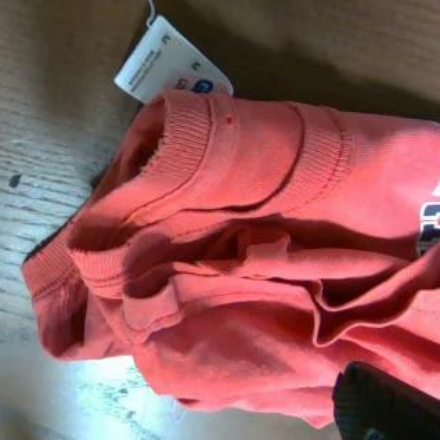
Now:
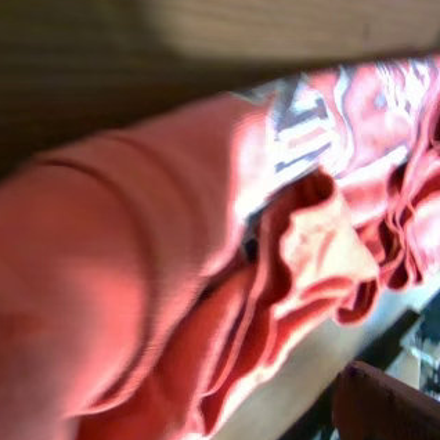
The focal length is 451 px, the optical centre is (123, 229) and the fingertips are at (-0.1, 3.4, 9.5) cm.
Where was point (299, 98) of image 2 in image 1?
out of view
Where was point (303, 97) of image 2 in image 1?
out of view
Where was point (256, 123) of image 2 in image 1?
[435, 137]
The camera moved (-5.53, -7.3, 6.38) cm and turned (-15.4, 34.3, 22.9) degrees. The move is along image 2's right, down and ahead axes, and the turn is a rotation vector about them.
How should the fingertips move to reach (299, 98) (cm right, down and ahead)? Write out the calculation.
Match in image 1: out of view, so can't triangulate
Estimated depth ≈ 12.9 cm
Right of the camera = (x − centre x) × depth / focal length = (299 − 123) × 12.9 / 451 = 5.0 cm
Down from the camera = (y − centre y) × depth / focal length = (98 − 229) × 12.9 / 451 = -3.7 cm
Offset = (right, down, depth) − fingertips = (5.0, -3.7, 12.9) − (-0.1, 3.4, 9.5) = (5.1, -7.1, 3.4) cm
Between the fingers? no
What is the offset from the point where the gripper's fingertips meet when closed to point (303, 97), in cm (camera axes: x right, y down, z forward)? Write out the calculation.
Match in image 1: out of view, so can't triangulate
Estimated depth ≈ 13.0 cm
Right of the camera = (x − centre x) × depth / focal length = (303 − 123) × 13.0 / 451 = 5.2 cm
Down from the camera = (y − centre y) × depth / focal length = (97 − 229) × 13.0 / 451 = -3.8 cm
Offset = (right, down, depth) − fingertips = (5.2, -3.8, 13.0) − (-0.1, 3.4, 9.5) = (5.3, -7.2, 3.5) cm
Between the fingers? no
